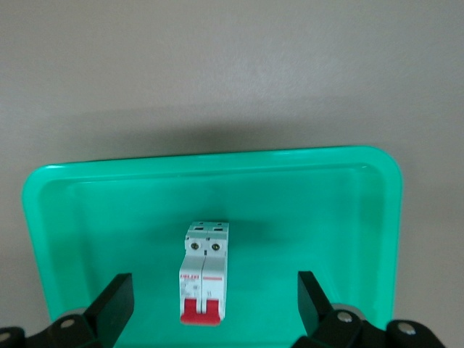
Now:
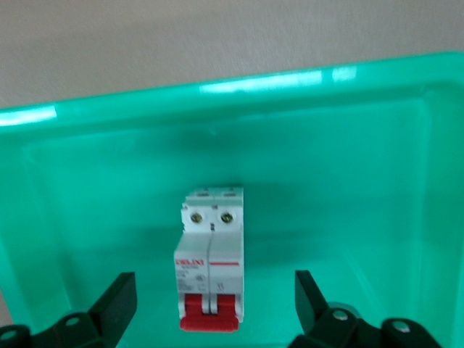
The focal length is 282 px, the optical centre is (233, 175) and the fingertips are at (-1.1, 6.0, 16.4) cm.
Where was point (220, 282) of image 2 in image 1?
[209, 291]
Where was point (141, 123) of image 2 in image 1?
[156, 176]
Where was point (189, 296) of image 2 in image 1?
[188, 300]
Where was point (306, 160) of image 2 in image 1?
[274, 206]
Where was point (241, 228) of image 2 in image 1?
[225, 254]
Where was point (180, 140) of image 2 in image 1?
[184, 188]
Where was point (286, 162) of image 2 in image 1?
[260, 206]
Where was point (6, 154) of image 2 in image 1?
[56, 191]
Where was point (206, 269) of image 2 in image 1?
[200, 281]
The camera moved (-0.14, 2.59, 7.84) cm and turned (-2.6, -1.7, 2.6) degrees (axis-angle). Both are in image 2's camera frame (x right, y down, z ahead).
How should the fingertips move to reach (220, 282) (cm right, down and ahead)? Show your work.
Same point in image 1: (209, 291)
Lens distortion: small
With the camera's turn undone = (209, 291) rotated by (2.6, 1.7, -2.6) degrees = (223, 277)
Shift in y = 277 - 282 = -5 px, too small to triangulate
Estimated depth ≈ 14.9 cm
Right of the camera = (x - centre x) * depth / focal length = (220 - 233) * 14.9 / 282 = -0.7 cm
Down from the camera = (y - centre y) * depth / focal length = (282 - 175) * 14.9 / 282 = 5.7 cm
From the fingertips = (right, down, depth) - fingertips = (-0.7, 5.7, 14.9) - (-1.1, 6.0, 16.4) = (0.4, -0.3, -1.5) cm
Between the fingers? yes
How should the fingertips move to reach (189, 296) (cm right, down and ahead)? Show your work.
Same point in image 1: (188, 300)
Lens distortion: small, but the point shifts too little to triangulate reliably
Estimated depth ≈ 15.3 cm
Right of the camera = (x - centre x) * depth / focal length = (189 - 233) * 15.3 / 282 = -2.4 cm
Down from the camera = (y - centre y) * depth / focal length = (296 - 175) * 15.3 / 282 = 6.6 cm
From the fingertips = (right, down, depth) - fingertips = (-2.4, 6.6, 15.3) - (-1.1, 6.0, 16.4) = (-1.3, 0.6, -1.1) cm
Between the fingers? yes
